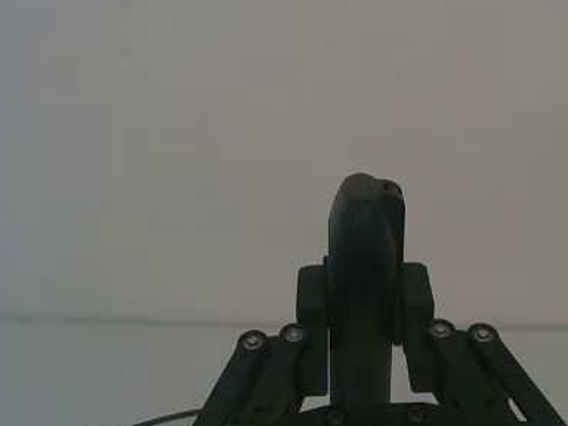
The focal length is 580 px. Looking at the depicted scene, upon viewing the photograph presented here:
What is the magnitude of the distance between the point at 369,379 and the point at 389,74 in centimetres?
31.1

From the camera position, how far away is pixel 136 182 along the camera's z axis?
21.85 inches

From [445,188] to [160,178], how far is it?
0.845 ft

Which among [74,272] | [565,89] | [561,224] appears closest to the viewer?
[565,89]

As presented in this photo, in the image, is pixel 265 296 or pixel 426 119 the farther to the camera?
pixel 265 296

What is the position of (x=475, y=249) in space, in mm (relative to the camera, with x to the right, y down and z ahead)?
(162, 31, 483)

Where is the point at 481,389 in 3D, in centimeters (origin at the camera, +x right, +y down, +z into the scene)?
(4.4, 4.0, 12.9)

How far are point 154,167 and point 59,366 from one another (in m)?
0.22

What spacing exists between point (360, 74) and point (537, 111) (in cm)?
13.4

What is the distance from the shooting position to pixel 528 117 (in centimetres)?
41.0

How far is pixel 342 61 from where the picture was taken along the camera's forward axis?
1.422 feet

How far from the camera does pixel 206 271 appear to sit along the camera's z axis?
58.7 centimetres

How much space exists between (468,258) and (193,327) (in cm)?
27.4

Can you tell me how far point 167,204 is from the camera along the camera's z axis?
558 mm

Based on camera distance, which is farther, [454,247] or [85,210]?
[85,210]

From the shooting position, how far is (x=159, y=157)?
0.53 metres

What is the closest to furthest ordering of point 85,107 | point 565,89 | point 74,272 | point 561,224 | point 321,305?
point 321,305 < point 565,89 < point 561,224 < point 85,107 < point 74,272

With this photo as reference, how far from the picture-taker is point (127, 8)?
1.527ft

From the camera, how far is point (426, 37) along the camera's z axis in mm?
404

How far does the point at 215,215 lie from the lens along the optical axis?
548 millimetres

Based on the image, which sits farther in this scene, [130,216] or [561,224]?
[130,216]

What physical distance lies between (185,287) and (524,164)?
352 millimetres

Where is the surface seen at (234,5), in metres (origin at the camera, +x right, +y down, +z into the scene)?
(-0.037, -0.158, 0.437)
